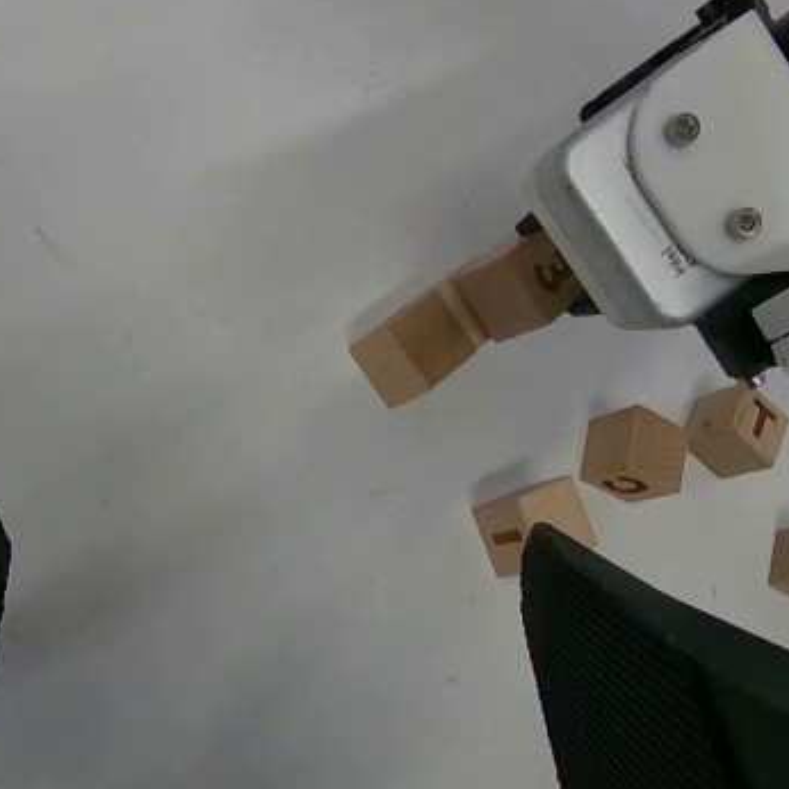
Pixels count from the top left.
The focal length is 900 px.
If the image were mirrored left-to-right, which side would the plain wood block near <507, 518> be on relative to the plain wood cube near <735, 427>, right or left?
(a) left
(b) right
b
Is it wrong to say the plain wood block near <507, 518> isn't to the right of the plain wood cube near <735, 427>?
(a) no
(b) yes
a
